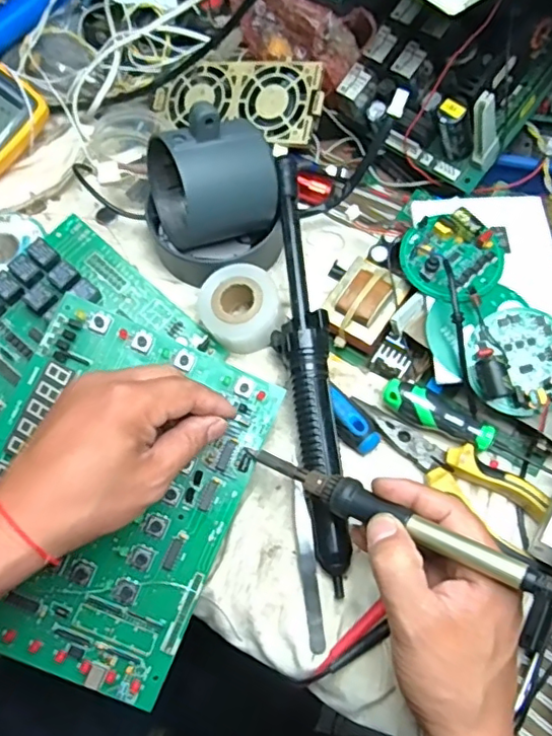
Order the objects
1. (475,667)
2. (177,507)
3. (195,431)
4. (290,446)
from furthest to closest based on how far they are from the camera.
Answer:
(290,446) → (177,507) → (195,431) → (475,667)

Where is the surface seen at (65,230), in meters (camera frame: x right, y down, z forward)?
(-0.158, -0.103, 0.449)

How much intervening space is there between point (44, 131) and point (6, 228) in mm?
117

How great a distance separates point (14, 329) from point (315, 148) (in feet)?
0.944

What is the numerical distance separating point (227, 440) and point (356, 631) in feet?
0.474

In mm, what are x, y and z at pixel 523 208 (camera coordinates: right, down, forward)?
(181, -117, 442)

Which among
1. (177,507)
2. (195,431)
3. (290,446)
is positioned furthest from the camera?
(290,446)

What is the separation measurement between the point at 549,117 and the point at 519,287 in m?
0.143

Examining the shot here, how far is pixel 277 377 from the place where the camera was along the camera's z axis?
447 millimetres

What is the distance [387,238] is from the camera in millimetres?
449

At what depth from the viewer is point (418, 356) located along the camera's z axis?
1.399 ft

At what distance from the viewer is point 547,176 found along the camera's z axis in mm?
468

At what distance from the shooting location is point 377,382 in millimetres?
432

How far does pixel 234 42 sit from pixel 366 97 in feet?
0.395

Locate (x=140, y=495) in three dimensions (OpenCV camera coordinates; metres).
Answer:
(-0.071, 0.067, 0.309)

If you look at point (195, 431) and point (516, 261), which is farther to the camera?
point (516, 261)

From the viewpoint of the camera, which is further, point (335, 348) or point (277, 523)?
point (335, 348)

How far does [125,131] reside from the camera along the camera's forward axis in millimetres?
518

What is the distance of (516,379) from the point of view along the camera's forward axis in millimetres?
393

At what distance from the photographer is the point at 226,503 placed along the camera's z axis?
15.12 inches

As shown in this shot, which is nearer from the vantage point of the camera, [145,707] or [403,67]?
[145,707]

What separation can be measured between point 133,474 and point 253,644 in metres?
0.164

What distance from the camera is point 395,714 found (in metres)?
0.350
